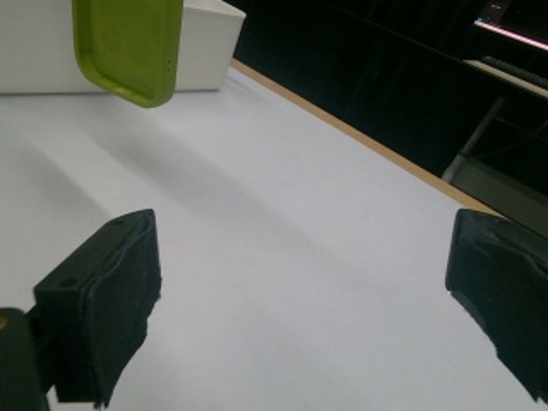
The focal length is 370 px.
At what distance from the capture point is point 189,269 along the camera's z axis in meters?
0.219

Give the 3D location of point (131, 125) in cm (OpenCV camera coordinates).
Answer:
(-13.0, -7.2, 33.6)

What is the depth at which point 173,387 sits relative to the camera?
0.162 m

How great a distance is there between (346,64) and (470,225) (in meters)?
1.595

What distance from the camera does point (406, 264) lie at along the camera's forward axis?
0.296 meters

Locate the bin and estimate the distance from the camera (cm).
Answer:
(19,52), 29.4 cm

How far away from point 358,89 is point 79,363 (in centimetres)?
165.9

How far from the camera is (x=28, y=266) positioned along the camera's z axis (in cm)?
18.6

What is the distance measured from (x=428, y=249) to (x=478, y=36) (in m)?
1.527

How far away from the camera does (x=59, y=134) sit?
0.288m

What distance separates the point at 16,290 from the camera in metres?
0.174

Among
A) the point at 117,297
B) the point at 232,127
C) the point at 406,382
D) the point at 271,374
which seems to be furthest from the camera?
the point at 232,127

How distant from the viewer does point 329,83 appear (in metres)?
1.608

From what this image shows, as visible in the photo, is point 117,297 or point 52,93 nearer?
point 117,297

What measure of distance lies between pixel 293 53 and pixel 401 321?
1.564 metres

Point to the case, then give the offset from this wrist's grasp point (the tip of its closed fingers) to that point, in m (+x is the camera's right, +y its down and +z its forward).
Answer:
[127, 47], offset (-0.093, -0.099, 0.102)

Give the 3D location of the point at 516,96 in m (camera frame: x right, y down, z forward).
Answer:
(0.666, -0.299, 1.024)

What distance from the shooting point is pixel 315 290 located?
240 millimetres

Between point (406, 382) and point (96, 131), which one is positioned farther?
point (96, 131)
